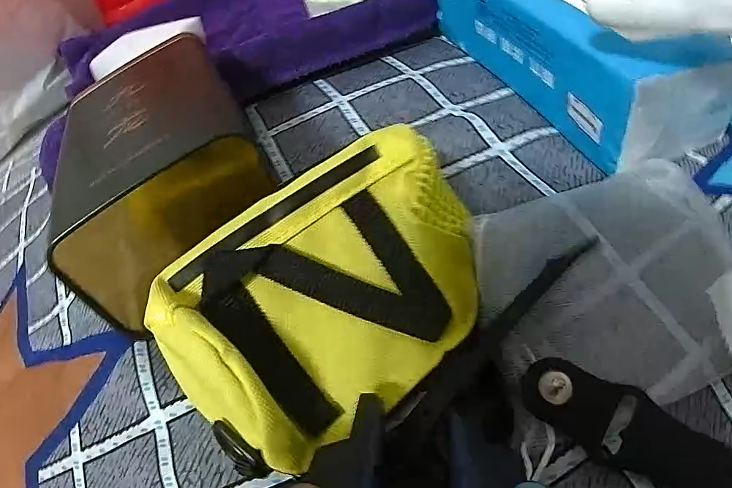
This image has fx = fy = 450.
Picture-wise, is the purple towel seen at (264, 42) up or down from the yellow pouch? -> up
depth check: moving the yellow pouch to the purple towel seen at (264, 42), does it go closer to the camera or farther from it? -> farther
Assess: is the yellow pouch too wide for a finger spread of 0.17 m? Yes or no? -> no
